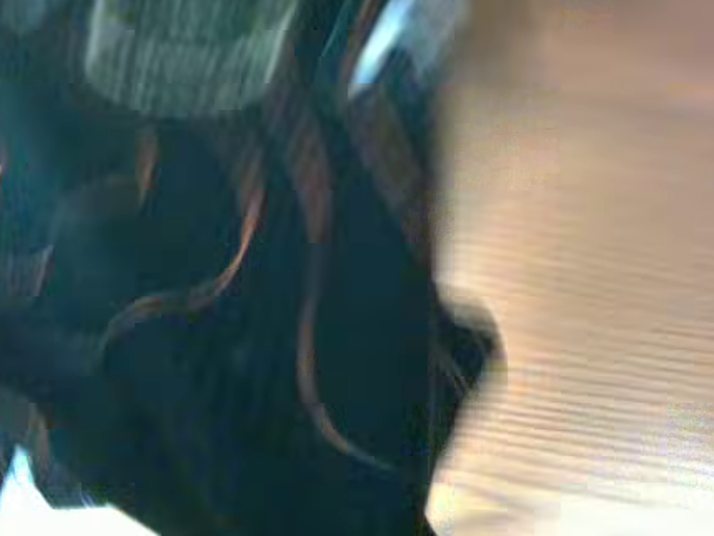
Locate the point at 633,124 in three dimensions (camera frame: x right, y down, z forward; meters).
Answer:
(0.086, -0.045, 0.171)

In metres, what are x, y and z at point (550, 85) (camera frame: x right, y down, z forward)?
(0.058, -0.055, 0.165)

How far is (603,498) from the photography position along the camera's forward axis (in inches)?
9.66

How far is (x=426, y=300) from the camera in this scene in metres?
0.194

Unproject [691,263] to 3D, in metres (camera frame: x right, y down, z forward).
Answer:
(0.119, -0.001, 0.193)

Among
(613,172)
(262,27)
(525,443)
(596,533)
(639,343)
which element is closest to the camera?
(262,27)

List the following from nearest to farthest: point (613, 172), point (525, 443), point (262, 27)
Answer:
point (262, 27) < point (613, 172) < point (525, 443)

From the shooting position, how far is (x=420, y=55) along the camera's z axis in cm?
15.8

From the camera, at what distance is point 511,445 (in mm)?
229

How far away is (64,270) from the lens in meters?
0.187

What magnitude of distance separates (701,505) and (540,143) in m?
0.195

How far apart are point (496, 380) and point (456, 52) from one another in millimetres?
123

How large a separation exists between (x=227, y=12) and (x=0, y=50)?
69mm

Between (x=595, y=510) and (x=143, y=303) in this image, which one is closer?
(x=143, y=303)

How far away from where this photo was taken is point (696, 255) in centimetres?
19.2

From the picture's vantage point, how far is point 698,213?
0.185 meters

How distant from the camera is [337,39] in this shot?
15.6cm

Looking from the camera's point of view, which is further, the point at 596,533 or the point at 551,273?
the point at 596,533

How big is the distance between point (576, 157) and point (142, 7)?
139 mm

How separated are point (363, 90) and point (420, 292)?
7.1cm

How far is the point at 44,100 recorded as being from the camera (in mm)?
163

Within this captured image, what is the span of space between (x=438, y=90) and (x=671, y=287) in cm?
11.3

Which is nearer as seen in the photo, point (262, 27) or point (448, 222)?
point (262, 27)
